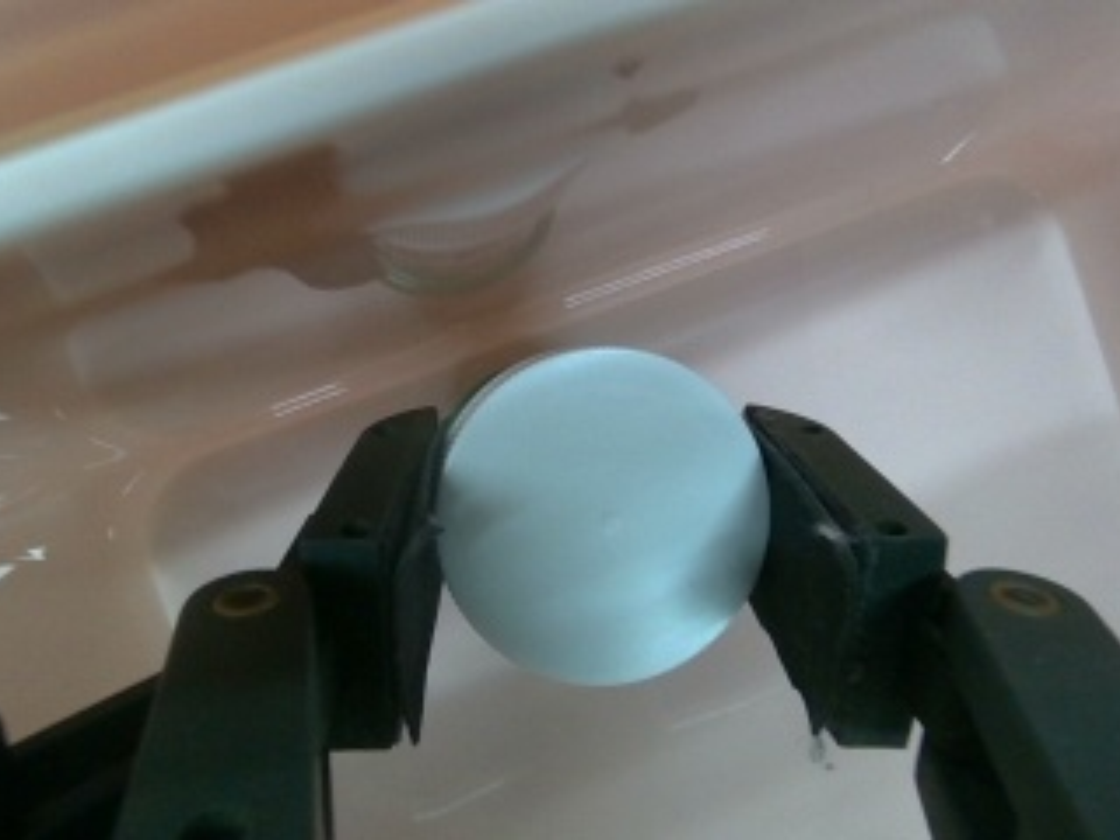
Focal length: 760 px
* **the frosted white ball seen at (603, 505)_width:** 1.5 inches
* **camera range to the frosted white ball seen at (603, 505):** 3.5 inches
